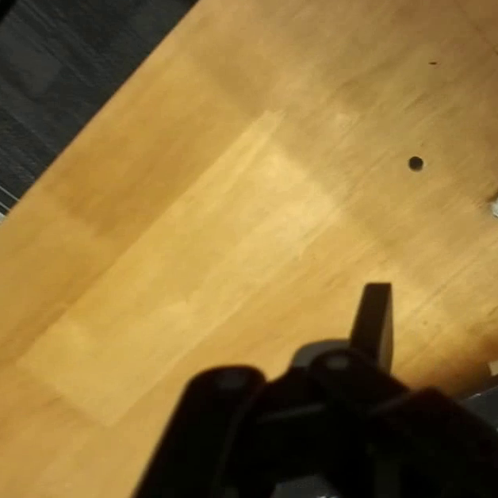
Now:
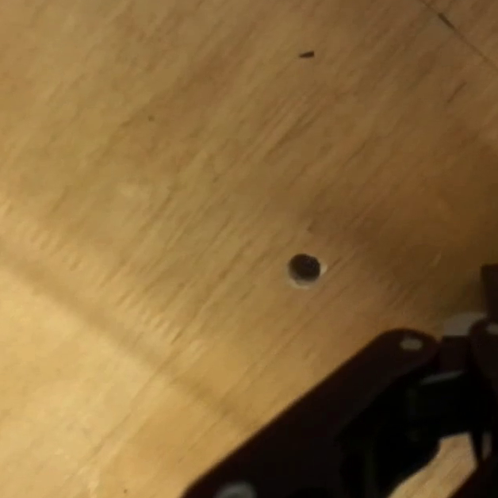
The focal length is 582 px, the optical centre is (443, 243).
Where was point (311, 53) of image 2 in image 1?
[435, 63]
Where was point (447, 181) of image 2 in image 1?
[489, 130]
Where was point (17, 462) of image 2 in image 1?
[267, 237]
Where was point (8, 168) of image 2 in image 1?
[287, 98]
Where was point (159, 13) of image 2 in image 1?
[368, 35]
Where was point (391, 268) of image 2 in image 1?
[456, 168]
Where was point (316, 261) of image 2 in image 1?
[421, 160]
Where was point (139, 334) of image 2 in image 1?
[334, 184]
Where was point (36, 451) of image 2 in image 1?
[276, 233]
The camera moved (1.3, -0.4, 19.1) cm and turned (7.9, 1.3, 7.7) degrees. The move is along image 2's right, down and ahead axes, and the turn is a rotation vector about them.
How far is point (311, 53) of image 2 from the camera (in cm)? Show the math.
Same point in image 1: (435, 63)
Lens distortion: small
Corrected for the turn = (435, 63) rotated by (-7.9, -1.3, -7.7) degrees = (404, 151)
Parallax in y = 151 - 53 = 98 px
Pixels from centre = 151 - 243 = -92 px
Depth = (focal length * move down - pixels from centre * move ahead) / parallax = (582 * (-0.4) - (-92) * 19.1) / 98 = (-232.8 - (-1757.2)) / 98 = 1524.4 / 98 = 15.6 cm
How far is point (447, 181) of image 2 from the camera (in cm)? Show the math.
Same point in image 1: (489, 130)
Lens distortion: small
Corrected for the turn = (489, 130) rotated by (-7.9, -1.3, -7.7) degrees = (465, 207)
Parallax in y = 207 - 181 = 26 px
Pixels from centre = 207 - 243 = -36 px
Depth = (focal length * move down - pixels from centre * move ahead) / parallax = (582 * (-0.4) - (-36) * 19.1) / 26 = (-232.8 - (-687.6)) / 26 = 454.8 / 26 = 17.5 cm
